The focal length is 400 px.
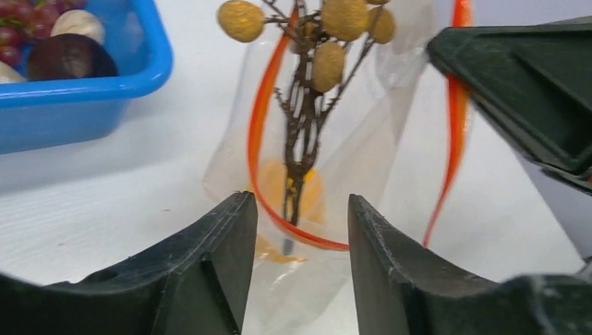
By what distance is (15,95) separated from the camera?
0.259 meters

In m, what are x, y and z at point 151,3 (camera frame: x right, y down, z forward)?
(-0.122, -0.139, 0.339)

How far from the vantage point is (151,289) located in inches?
2.54

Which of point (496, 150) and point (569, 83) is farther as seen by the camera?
point (496, 150)

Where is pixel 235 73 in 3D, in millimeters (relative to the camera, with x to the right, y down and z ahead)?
(-77, -119, 508)

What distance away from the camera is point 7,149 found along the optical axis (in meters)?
0.349

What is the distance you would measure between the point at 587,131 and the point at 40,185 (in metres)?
0.401

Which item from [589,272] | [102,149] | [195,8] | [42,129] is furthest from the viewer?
[589,272]

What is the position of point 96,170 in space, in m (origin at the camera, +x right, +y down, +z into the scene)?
(-0.188, 0.002, 0.384)

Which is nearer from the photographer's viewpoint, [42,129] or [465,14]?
[465,14]

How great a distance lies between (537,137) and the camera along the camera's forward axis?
16.9 cm

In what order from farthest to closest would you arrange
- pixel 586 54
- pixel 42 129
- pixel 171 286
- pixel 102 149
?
pixel 102 149 > pixel 42 129 > pixel 586 54 > pixel 171 286

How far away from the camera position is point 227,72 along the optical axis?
50.4cm

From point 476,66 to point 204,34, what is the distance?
414 mm

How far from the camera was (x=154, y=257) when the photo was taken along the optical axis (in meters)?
0.087

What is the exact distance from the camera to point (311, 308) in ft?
1.355

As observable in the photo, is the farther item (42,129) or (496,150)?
(496,150)

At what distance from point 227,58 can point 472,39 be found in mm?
389

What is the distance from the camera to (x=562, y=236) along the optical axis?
658 millimetres

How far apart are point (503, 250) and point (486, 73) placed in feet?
1.613

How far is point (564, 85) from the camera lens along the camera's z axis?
0.165m

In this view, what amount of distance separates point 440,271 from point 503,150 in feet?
2.311

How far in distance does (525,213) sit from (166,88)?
1.890 ft
